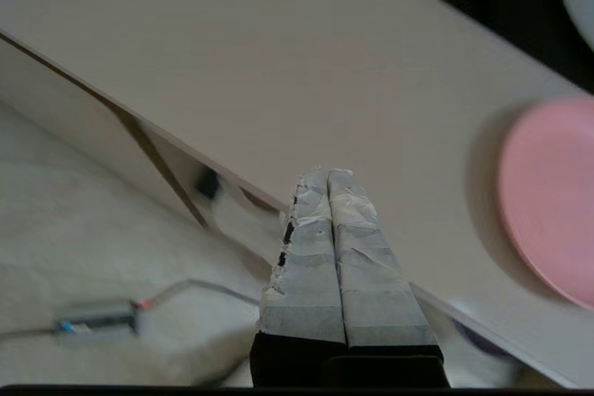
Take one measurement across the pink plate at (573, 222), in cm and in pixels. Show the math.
Actual span ≈ 18.9 cm
Opposite edges: (573, 98), (573, 300)
Span in the image = 300 - 98 = 202 px
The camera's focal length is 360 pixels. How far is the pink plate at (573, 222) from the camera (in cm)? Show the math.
Distance from the camera = focal length * actual span / span in the image = 360 * 18.9 / 202 = 33.7 cm
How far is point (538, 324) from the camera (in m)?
0.306
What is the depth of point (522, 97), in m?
0.354
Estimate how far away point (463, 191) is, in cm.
32.2
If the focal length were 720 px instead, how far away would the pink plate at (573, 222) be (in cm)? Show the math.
Distance from the camera = focal length * actual span / span in the image = 720 * 18.9 / 202 = 67.4 cm
